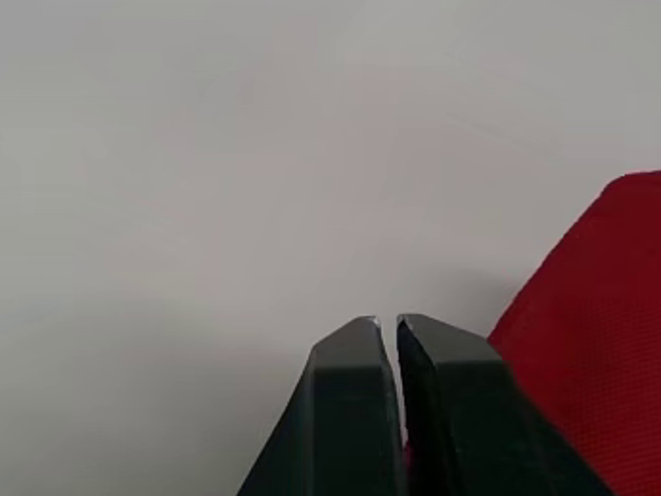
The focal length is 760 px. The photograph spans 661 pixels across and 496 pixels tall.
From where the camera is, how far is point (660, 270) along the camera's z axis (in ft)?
0.415

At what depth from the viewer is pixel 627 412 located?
0.109 meters

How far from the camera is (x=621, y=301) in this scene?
0.403ft

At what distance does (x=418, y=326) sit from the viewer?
0.294 feet
